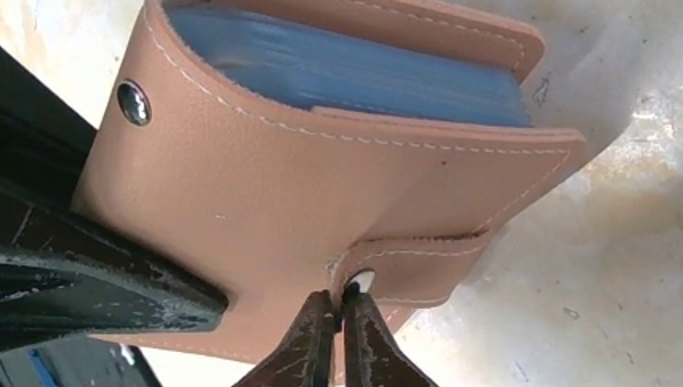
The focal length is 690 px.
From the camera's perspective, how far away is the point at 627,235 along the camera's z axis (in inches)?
5.30

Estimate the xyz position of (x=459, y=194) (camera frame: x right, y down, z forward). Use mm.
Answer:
(20, 0, 115)

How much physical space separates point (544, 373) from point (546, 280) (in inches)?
0.86

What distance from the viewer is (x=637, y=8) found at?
126mm

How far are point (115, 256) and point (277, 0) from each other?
56 millimetres

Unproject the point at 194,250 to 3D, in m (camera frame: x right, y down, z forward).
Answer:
(-0.028, 0.011, 0.131)

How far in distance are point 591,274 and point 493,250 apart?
0.073 ft

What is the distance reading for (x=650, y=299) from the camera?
0.134 meters

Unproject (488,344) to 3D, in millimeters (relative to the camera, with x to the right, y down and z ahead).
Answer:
(34, 35, 160)

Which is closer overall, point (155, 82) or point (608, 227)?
point (155, 82)

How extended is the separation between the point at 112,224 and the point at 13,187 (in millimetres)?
18

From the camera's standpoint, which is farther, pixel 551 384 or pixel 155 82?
pixel 551 384

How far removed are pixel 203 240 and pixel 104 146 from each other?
1.03 inches

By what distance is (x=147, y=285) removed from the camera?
0.131m

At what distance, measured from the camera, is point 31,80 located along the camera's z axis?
122mm

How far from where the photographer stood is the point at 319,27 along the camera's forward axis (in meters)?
0.106

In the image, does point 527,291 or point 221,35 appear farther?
point 527,291

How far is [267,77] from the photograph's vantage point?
3.88 inches

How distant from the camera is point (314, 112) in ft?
0.320

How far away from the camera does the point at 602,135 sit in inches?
5.29

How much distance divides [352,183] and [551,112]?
0.180ft
